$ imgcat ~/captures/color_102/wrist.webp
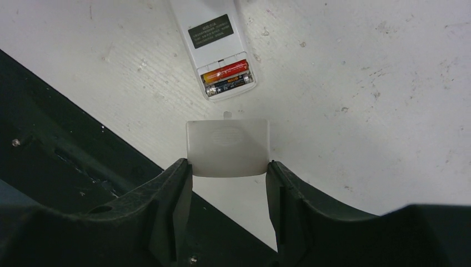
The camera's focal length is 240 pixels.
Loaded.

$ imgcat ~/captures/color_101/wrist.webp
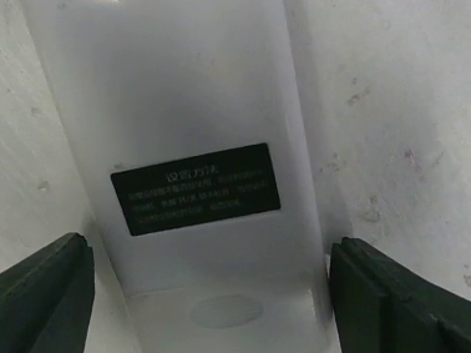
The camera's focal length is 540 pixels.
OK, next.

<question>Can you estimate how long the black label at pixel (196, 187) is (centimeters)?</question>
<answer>At full length, the black label at pixel (196, 187) measures close to 3.6 cm.</answer>
